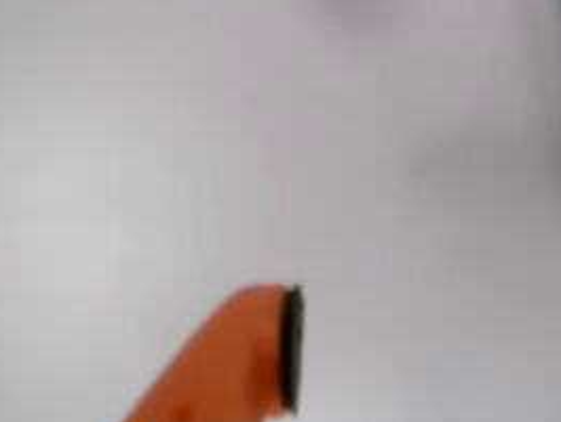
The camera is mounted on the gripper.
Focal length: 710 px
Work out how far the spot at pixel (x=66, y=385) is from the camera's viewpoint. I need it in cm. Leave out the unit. 11.4
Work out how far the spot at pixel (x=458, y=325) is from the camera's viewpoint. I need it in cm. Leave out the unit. 11.1
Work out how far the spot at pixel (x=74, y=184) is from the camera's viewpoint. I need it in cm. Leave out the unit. 8.9
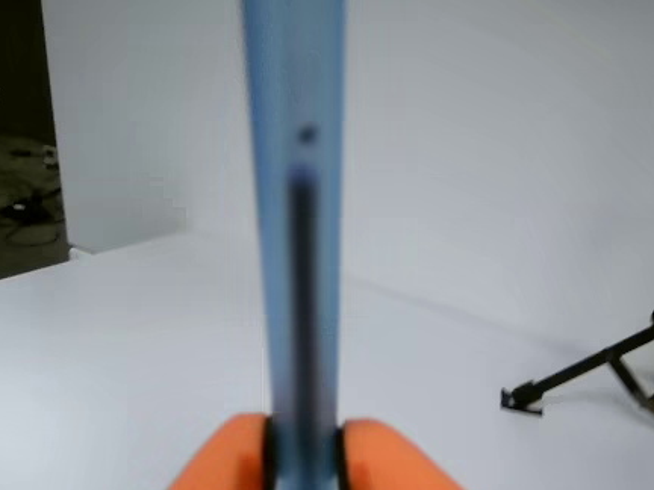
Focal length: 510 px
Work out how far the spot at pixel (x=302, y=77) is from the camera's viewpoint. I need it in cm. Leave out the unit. 7.0
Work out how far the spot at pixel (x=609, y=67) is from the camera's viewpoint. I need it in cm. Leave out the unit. 43.5
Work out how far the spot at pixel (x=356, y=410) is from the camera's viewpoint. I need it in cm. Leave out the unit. 37.0
